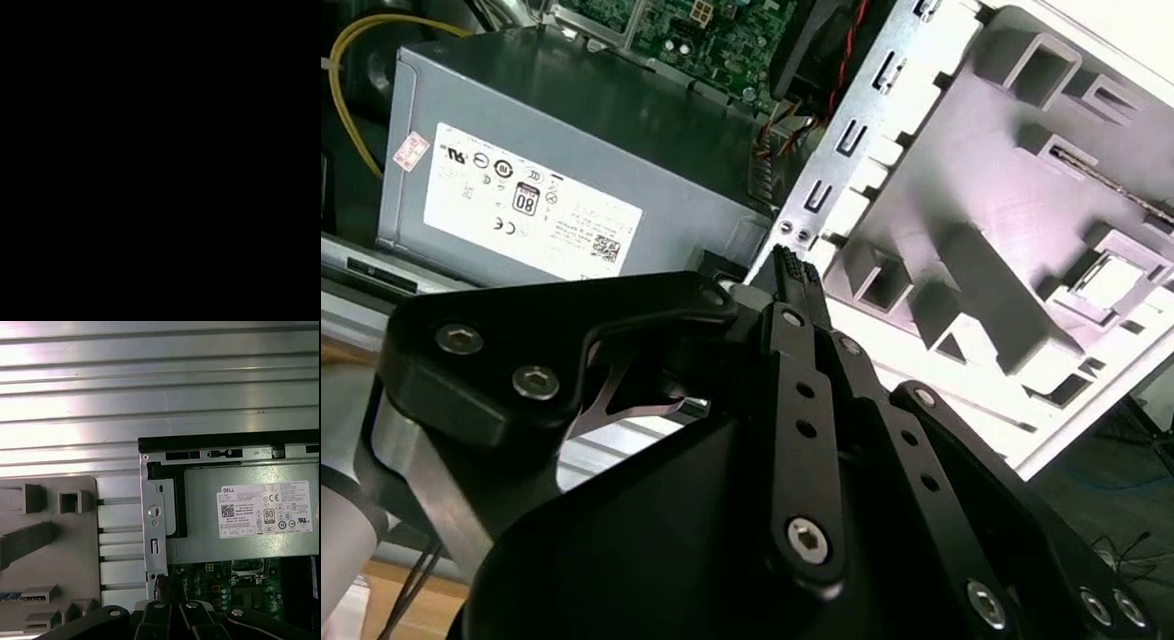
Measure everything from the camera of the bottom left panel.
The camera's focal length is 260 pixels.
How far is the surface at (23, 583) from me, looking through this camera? 35.5 cm
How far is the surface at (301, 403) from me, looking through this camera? 38.7 cm
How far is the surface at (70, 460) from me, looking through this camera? 37.3 cm
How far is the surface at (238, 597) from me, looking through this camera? 35.2 cm
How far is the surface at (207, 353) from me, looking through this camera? 38.6 cm
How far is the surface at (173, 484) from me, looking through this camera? 20.4 cm
